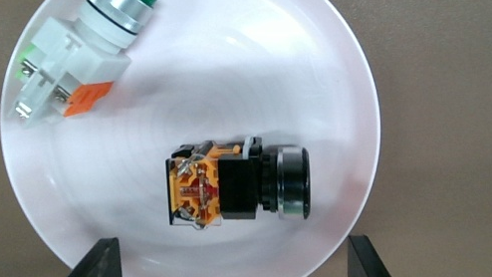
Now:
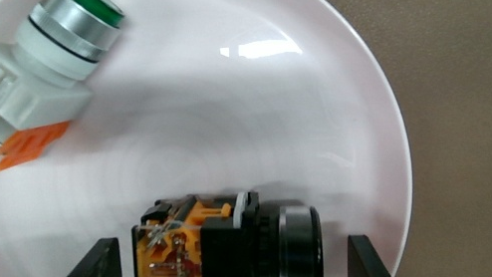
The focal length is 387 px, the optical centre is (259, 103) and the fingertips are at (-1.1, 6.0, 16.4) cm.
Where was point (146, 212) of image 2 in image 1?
[175, 151]
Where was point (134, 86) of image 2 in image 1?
[163, 54]
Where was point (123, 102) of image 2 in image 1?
[155, 67]
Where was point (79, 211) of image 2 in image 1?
[119, 153]
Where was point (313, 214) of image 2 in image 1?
[304, 153]
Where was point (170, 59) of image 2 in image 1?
[192, 33]
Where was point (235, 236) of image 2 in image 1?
[244, 166]
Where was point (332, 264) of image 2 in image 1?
[319, 195]
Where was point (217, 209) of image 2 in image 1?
[229, 149]
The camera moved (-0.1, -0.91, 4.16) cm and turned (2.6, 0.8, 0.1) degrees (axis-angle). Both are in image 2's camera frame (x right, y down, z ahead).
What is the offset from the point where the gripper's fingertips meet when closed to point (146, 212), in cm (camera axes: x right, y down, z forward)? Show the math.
In image 1: (175, 151)
Lens distortion: small
With the camera's turn undone = (175, 151) rotated by (-2.6, -0.8, -0.1) degrees = (169, 169)
Shift in y = 169 − 212 = -43 px
Pixels from centre = 169 − 103 = 66 px
Depth = (focal length × move down − pixels from centre × move ahead) ÷ shift = (387 × (-0.91) − 66 × 4.16) ÷ (-43) = (-352.17 − 274.56) ÷ (-43) = -626.73 ÷ (-43) = 14.6 cm
Right of the camera = (x − centre x) × depth ÷ focal length = (146 − 259) × 14.6 ÷ 387 = -4.3 cm
Down from the camera = (y − centre y) × depth ÷ focal length = (212 − 103) × 14.6 ÷ 387 = 4.1 cm
From the fingertips = (right, down, depth) − fingertips = (-4.3, 4.1, 14.6) − (-1.1, 6.0, 16.4) = (-3.2, -1.9, -1.8) cm
If I closed now, would that point be between the fingertips? no
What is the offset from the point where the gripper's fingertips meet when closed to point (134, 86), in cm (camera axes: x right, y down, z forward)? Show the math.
In image 1: (163, 54)
Lens distortion: small
With the camera's turn undone = (163, 54) rotated by (-2.6, -0.8, -0.1) degrees = (158, 72)
Shift in x = 158 − 134 = 24 px
Pixels from centre = 158 − 259 = -101 px
Depth = (focal length × move right − pixels from centre × move ahead) ÷ shift = (387 × (-0.1) − (-101) × 4.16) ÷ 24 = (-38.7 − (-420.16)) ÷ 24 = 381.46 ÷ 24 = 15.9 cm
Right of the camera = (x − centre x) × depth ÷ focal length = (134 − 259) × 15.9 ÷ 387 = -5.1 cm
Down from the camera = (y − centre y) × depth ÷ focal length = (86 − 103) × 15.9 ÷ 387 = -0.7 cm
From the fingertips = (right, down, depth) − fingertips = (-5.1, -0.7, 15.9) − (-1.1, 6.0, 16.4) = (-4.0, -6.7, -0.5) cm
If I closed now, would that point be between the fingertips? no
